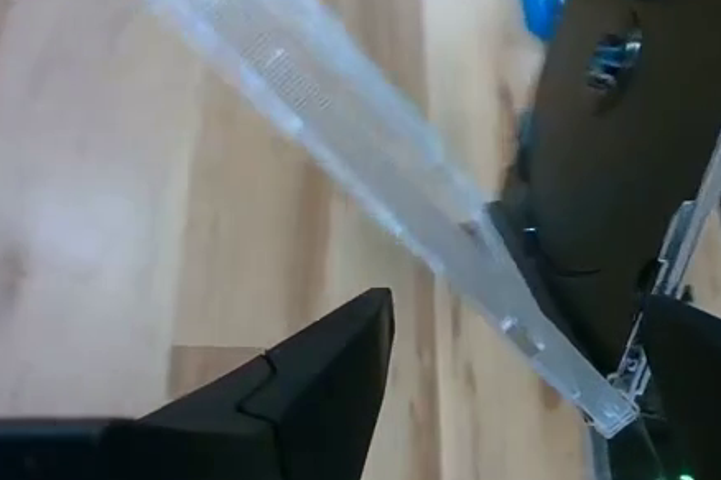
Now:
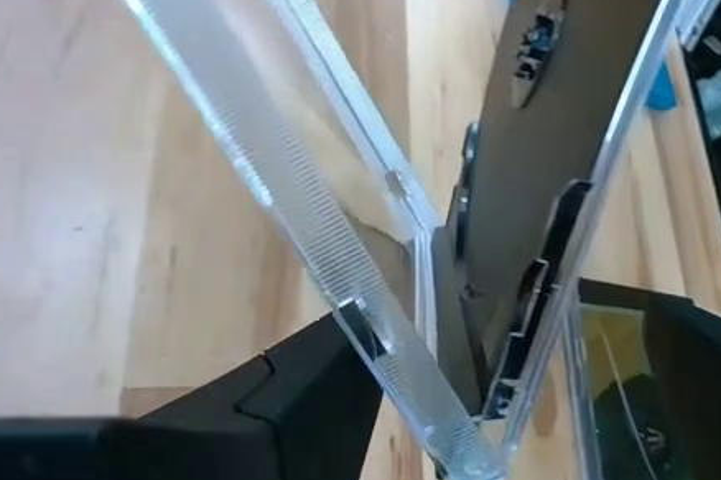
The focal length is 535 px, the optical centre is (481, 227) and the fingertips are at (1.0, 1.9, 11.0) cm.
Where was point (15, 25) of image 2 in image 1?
[60, 19]
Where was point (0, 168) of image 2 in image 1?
[50, 152]
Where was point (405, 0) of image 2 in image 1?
out of view
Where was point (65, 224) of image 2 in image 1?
[112, 203]
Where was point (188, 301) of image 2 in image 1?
[228, 271]
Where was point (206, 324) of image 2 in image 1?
[245, 292]
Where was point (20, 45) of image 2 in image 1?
[65, 37]
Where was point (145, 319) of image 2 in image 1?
[190, 287]
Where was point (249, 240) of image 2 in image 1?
[284, 220]
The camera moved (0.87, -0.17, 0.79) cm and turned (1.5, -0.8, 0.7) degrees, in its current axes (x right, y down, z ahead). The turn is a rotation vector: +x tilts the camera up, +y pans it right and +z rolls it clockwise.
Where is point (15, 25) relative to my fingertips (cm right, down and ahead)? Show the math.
Match in image 1: (60, 19)
Lens distortion: small
Without the rotation = (60, 19) rotated by (-1.5, 0.8, -0.7) degrees = (74, 42)
Parallax in x = 74 - 15 = 59 px
Pixels from centre = 74 - 481 = -407 px
Depth = (focal length * move right - pixels from centre * move ahead) / parallax = (535 * 0.87 - (-407) * 0.79) / 59 = (465.45 - (-321.53)) / 59 = 786.98 / 59 = 13.3 cm
Right of the camera = (x - centre x) * depth / focal length = (15 - 481) * 13.3 / 535 = -11.6 cm
Down from the camera = (y - centre y) * depth / focal length = (25 - 227) * 13.3 / 535 = -5.0 cm
Offset = (right, down, depth) - fingertips = (-11.6, -5.0, 13.3) - (1.0, 1.9, 11.0) = (-12.6, -6.9, 2.3) cm
Between the fingers? no
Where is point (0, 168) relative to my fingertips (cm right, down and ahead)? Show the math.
Match in image 1: (50, 152)
Lens distortion: small
Without the rotation = (50, 152) rotated by (-1.5, 0.8, -0.7) degrees = (63, 172)
Parallax in x = 63 - 0 = 63 px
Pixels from centre = 63 - 481 = -418 px
Depth = (focal length * move right - pixels from centre * move ahead) / parallax = (535 * 0.87 - (-418) * 0.79) / 63 = (465.45 - (-330.22)) / 63 = 795.67 / 63 = 12.6 cm
Right of the camera ~ -11.5 cm
Down from the camera ~ -1.4 cm
Offset = (right, down, depth) - fingertips = (-11.5, -1.4, 12.6) - (1.0, 1.9, 11.0) = (-12.5, -3.3, 1.6) cm
Between the fingers? no
